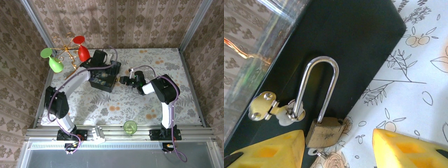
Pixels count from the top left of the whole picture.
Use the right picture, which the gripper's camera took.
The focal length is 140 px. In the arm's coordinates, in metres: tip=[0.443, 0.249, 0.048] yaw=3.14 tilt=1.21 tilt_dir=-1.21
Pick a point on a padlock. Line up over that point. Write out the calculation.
Padlock: pixel (325, 132)
Going straight down, the gripper lands at: (365, 142)
Offset right in the image ≈ -0.022 m
Offset up in the image ≈ 0.009 m
Image right, in the arm's axes = (cos(yaw), sin(yaw)) = (cos(3.14), sin(3.14)) = (-1.000, 0.002)
Image up, in the arm's axes = (-sin(yaw), cos(yaw)) = (-0.002, -1.000)
Move = offset right * image right + offset up * image up = -0.022 * (-1.000, 0.002) + 0.009 * (-0.002, -1.000) = (0.022, -0.009) m
Goal = tip + move = (0.443, 0.249) + (0.022, -0.009) = (0.465, 0.240) m
Distance to move = sqrt(0.022^2 + (-0.009)^2) = 0.024 m
Lined up before the move (within 0.02 m)? 0.024 >= 0.02, so no
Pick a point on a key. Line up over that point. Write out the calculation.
Key: pixel (315, 153)
Going straight down, the gripper lands at: (365, 142)
Offset right in the image ≈ -0.053 m
Offset up in the image ≈ -0.002 m
Image right, in the arm's axes = (cos(yaw), sin(yaw)) = (cos(3.14), sin(3.14)) = (-1.000, 0.002)
Image up, in the arm's axes = (-sin(yaw), cos(yaw)) = (-0.002, -1.000)
Move = offset right * image right + offset up * image up = -0.053 * (-1.000, 0.002) + (-0.002) * (-0.002, -1.000) = (0.053, 0.002) m
Goal = tip + move = (0.443, 0.249) + (0.053, 0.002) = (0.496, 0.251) m
Distance to move = sqrt(0.053^2 + 0.002^2) = 0.053 m
Lined up before the move (within 0.02 m)? 0.053 >= 0.02, so no
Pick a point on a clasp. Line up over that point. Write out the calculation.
Clasp: pixel (276, 111)
Going straight down, the gripper lands at: (365, 142)
Offset right in the image ≈ -0.025 m
Offset up in the image ≈ 0.014 m
Image right, in the arm's axes = (cos(yaw), sin(yaw)) = (cos(3.14), sin(3.14)) = (-1.000, 0.002)
Image up, in the arm's axes = (-sin(yaw), cos(yaw)) = (-0.002, -1.000)
Move = offset right * image right + offset up * image up = -0.025 * (-1.000, 0.002) + 0.014 * (-0.002, -1.000) = (0.025, -0.014) m
Goal = tip + move = (0.443, 0.249) + (0.025, -0.014) = (0.468, 0.235) m
Distance to move = sqrt(0.025^2 + (-0.014)^2) = 0.029 m
Lined up before the move (within 0.02 m)? 0.029 >= 0.02, so no
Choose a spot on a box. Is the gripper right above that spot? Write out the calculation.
Box: pixel (350, 42)
Going straight down, the gripper lands at: (365, 142)
Offset right in the image ≈ 0.029 m, ignoring height (the point only appears left of the landing spot because of the viewpoint)
Offset up in the image ≈ 0.060 m
Image right, in the arm's axes = (cos(yaw), sin(yaw)) = (cos(3.14), sin(3.14)) = (-1.000, 0.002)
Image up, in the arm's axes = (-sin(yaw), cos(yaw)) = (-0.002, -1.000)
Move = offset right * image right + offset up * image up = 0.029 * (-1.000, 0.002) + 0.060 * (-0.002, -1.000) = (-0.029, -0.060) m
Goal = tip + move = (0.443, 0.249) + (-0.029, -0.060) = (0.414, 0.189) m
Distance to move = sqrt((-0.029)^2 + (-0.060)^2) = 0.067 m
Lined up (within 0.02 m)? 0.067 >= 0.02, so no
